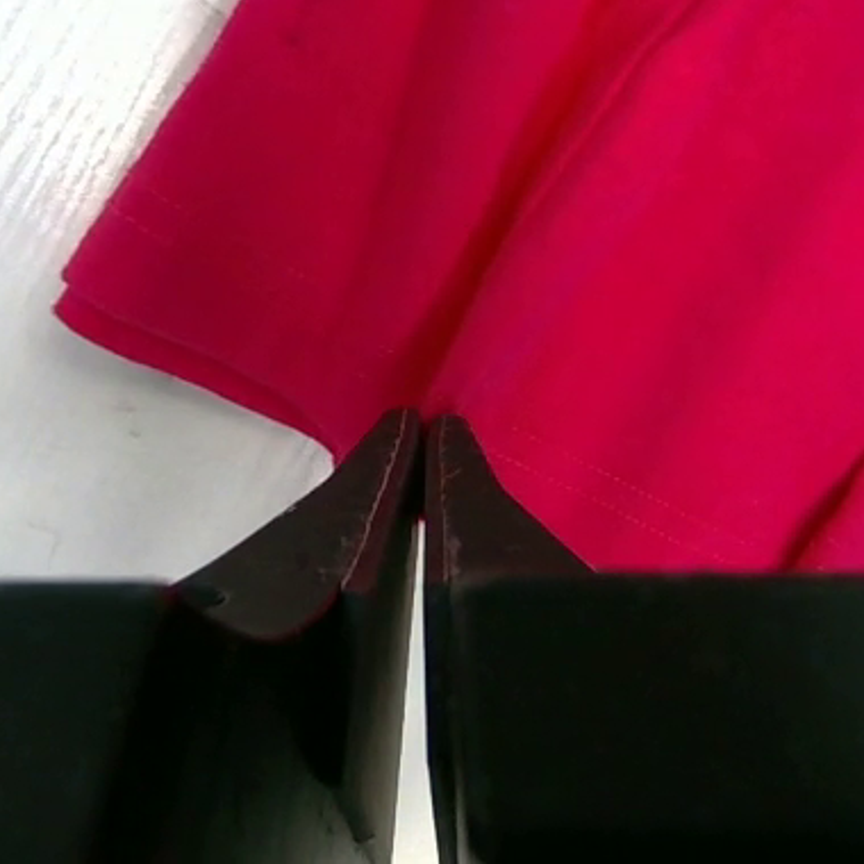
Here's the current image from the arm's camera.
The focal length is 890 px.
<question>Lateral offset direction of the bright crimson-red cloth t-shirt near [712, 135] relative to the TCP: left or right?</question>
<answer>right</answer>
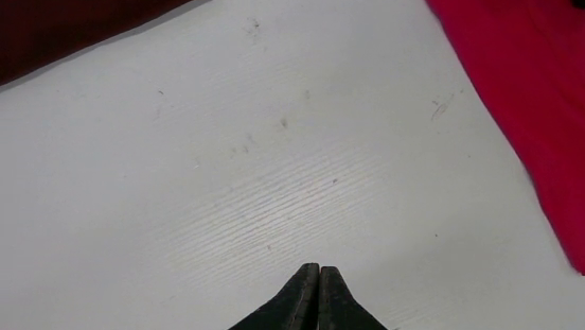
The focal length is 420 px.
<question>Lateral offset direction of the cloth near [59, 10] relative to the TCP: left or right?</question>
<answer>left</answer>
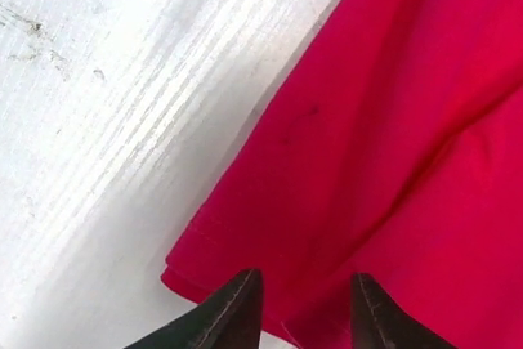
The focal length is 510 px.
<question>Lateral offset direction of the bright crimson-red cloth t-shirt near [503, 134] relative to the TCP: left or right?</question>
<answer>right</answer>
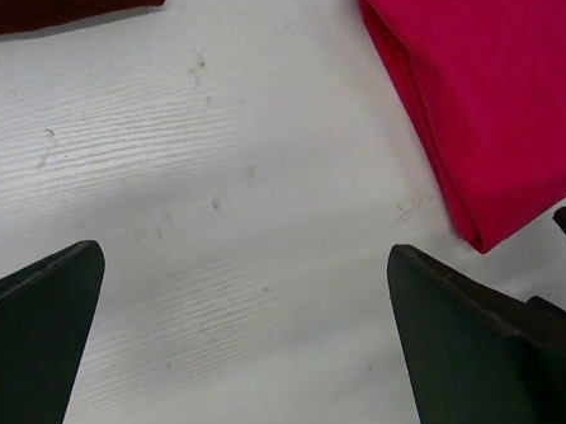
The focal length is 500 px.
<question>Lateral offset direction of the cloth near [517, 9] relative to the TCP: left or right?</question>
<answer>right</answer>
